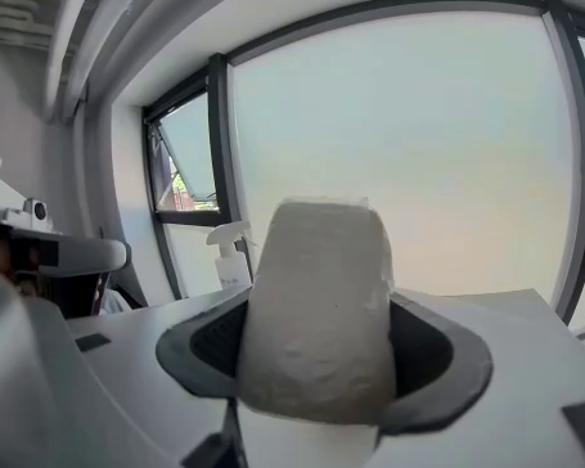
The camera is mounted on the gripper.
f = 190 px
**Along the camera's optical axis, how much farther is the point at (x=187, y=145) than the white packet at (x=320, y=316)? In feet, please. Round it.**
~4 feet

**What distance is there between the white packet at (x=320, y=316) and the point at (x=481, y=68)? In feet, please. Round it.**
~3 feet

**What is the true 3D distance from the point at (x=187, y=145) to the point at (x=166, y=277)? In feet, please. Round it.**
~4 feet

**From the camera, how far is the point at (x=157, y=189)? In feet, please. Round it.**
~5 feet

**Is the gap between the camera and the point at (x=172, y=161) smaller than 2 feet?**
nope

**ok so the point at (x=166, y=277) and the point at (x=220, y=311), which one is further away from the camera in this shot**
the point at (x=166, y=277)

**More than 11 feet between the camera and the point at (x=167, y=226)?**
nope

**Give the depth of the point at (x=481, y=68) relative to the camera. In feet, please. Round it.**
~1 foot

